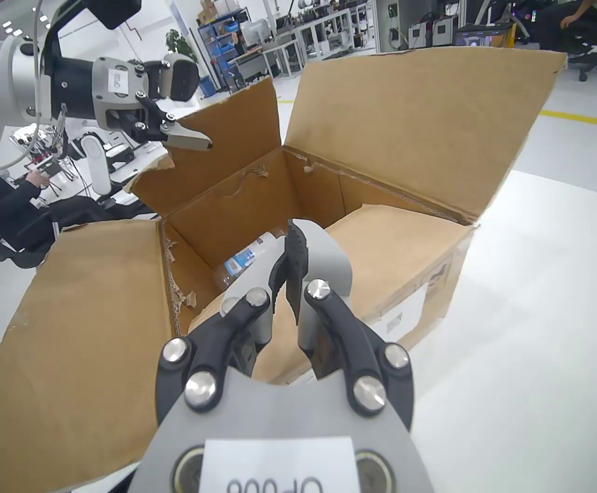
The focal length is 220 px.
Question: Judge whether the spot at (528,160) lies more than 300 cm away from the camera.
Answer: no

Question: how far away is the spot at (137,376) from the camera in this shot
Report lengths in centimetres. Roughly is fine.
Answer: 14 cm

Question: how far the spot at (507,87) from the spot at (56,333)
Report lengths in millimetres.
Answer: 368 mm

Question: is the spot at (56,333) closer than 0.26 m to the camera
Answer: yes

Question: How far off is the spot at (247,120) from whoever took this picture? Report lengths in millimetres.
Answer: 312 mm

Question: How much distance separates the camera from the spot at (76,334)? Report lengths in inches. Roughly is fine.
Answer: 6 in

